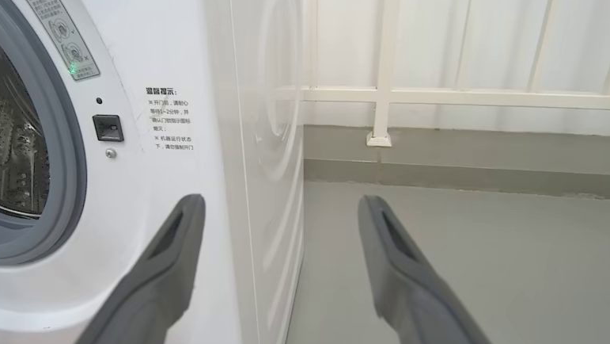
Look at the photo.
1. Is the pale railing seen at column 475, row 95 out past 80 inches from the camera? True or false?
False.
2. The spot at pixel column 381, row 151 from the spot at pixel column 30, row 220, distance?
38.6 inches.
3. Which of the spot at pixel column 502, row 97 or the spot at pixel column 159, row 142 is the shorter distance from the camera?
The spot at pixel column 159, row 142.
4. What's the range from the camera to the spot at pixel column 410, row 51?
49.1 inches.
5. depth of the spot at pixel column 30, row 220
17.8 inches.
6. Roughly how far is the spot at pixel column 502, row 97 from the pale railing seen at column 475, row 95 in the actual scene?
3.0 inches.
7. At what distance from the camera does the spot at pixel column 311, row 315 appear?
29.1 inches.
8. what depth is the spot at pixel column 511, row 93 at
46.2 inches.
